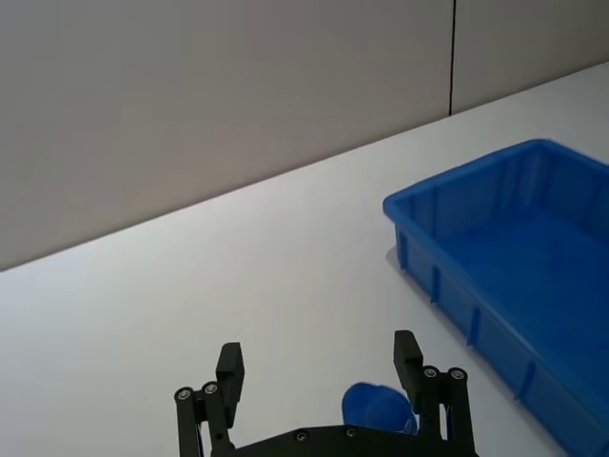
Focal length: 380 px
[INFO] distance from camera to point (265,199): 47.8 centimetres
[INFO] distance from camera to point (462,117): 55.9 centimetres
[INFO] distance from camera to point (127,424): 27.8 centimetres
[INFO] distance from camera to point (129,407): 28.8 centimetres
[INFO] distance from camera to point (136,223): 49.6 centimetres
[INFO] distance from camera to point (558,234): 34.5 centimetres
